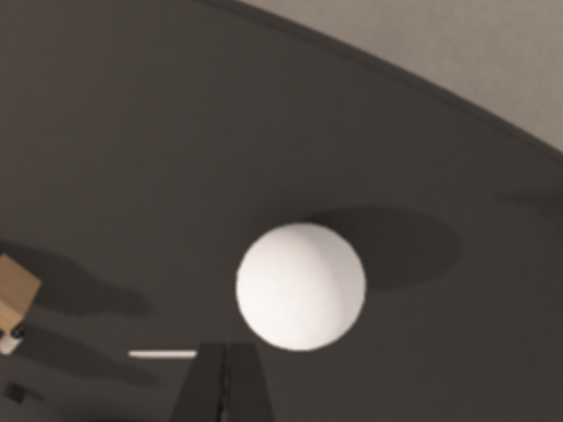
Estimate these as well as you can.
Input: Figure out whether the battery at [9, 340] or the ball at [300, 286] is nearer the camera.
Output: ball
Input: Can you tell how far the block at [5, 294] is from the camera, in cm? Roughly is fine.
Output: 25
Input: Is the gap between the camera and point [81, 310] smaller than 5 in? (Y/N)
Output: N
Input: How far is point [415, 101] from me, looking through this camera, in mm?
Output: 197
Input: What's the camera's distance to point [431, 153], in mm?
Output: 215
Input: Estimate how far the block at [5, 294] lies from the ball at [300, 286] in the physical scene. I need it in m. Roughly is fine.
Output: 0.20
